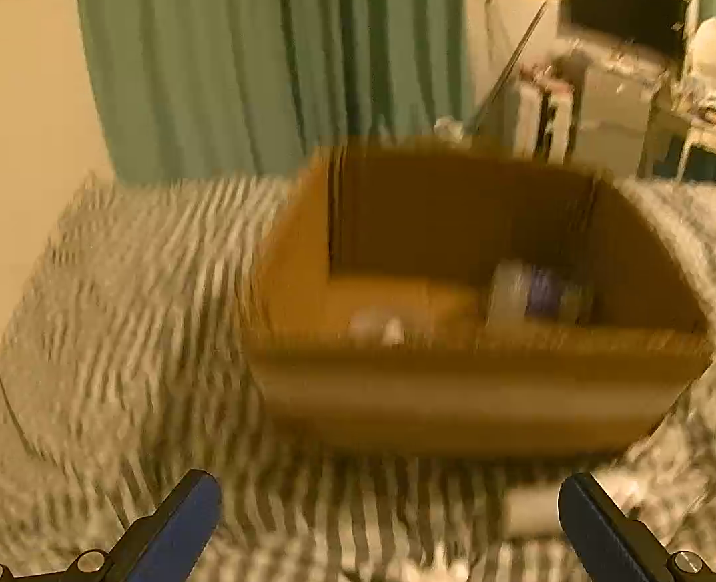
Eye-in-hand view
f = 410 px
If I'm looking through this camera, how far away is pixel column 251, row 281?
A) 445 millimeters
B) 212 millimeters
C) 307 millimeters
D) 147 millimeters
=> B) 212 millimeters
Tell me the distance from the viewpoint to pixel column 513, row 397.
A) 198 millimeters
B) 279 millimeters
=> A) 198 millimeters
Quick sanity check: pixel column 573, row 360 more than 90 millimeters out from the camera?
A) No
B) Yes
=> B) Yes
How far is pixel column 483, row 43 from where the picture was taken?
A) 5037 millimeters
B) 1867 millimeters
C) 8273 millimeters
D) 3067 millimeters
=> B) 1867 millimeters
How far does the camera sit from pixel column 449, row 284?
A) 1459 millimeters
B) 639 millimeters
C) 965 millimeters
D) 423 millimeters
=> D) 423 millimeters
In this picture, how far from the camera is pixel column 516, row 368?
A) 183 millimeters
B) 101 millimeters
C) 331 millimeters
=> A) 183 millimeters
